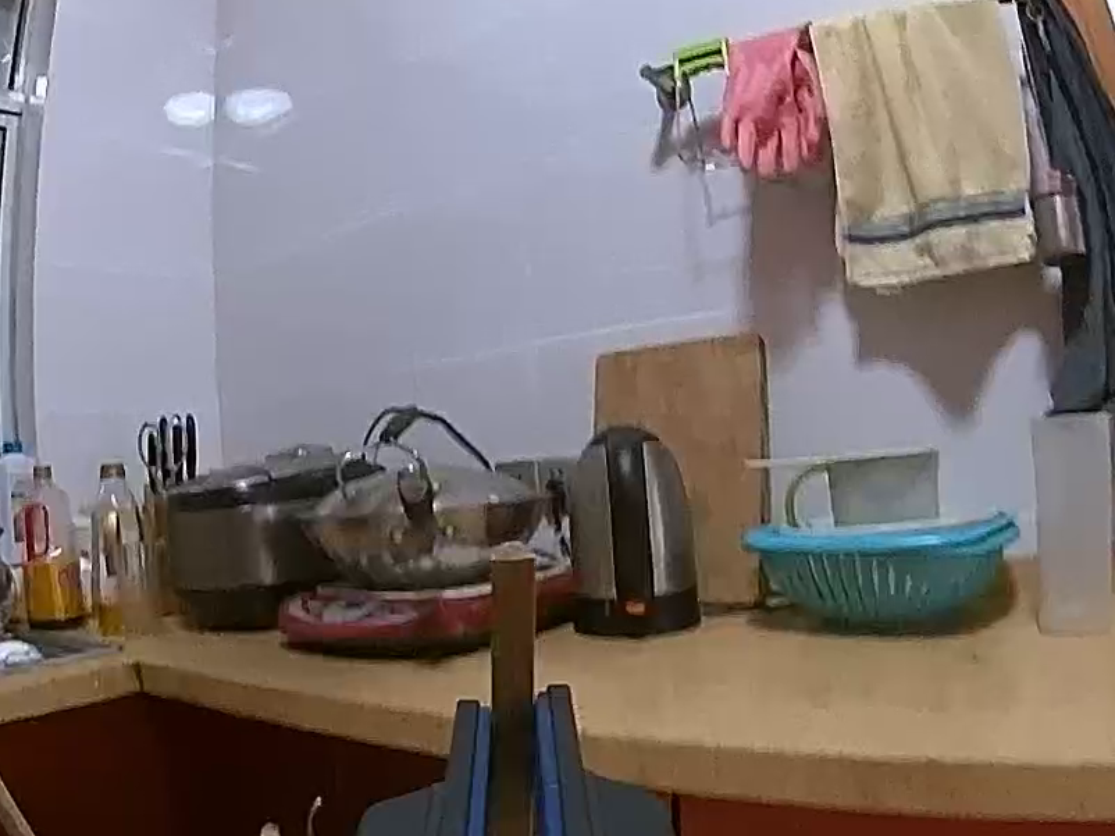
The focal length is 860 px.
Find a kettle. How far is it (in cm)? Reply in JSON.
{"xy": [627, 494], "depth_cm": 90.4}
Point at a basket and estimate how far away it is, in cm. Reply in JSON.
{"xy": [921, 575], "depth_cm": 75.0}
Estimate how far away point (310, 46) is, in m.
1.567
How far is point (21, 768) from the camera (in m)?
0.856
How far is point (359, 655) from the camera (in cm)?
93.7
